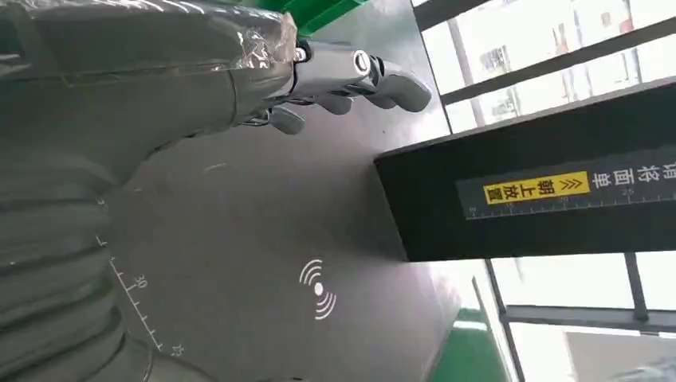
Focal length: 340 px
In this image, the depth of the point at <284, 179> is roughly 29.1 centimetres.
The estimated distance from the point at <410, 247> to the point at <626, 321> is 241.8 centimetres.
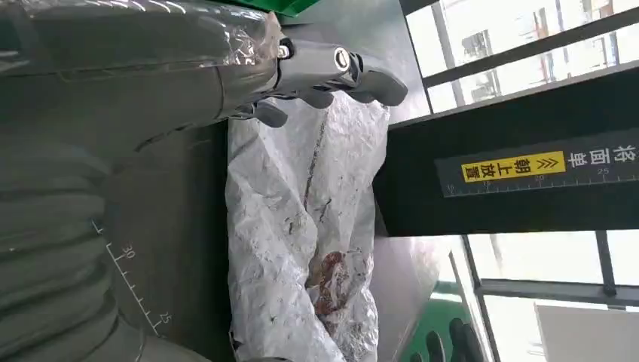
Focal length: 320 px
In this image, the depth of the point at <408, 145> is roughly 37.6 centimetres.
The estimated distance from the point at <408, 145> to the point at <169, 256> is 27.7 centimetres.
